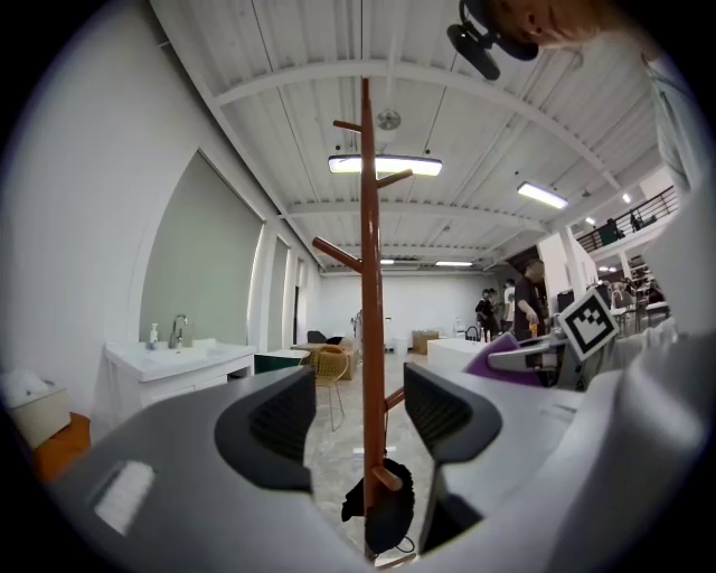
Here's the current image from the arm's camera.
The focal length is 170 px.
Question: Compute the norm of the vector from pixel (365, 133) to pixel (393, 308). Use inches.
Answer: My estimate is 172.2 in.

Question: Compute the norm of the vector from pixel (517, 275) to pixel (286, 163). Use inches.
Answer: My estimate is 250.9 in.

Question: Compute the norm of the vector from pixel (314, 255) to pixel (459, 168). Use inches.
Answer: My estimate is 132.7 in.

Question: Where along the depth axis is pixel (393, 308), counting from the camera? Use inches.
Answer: That's 176.8 in.

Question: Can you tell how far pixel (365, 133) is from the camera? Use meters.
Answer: That's 0.327 m.

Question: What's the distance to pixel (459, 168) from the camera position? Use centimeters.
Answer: About 169.4 cm.

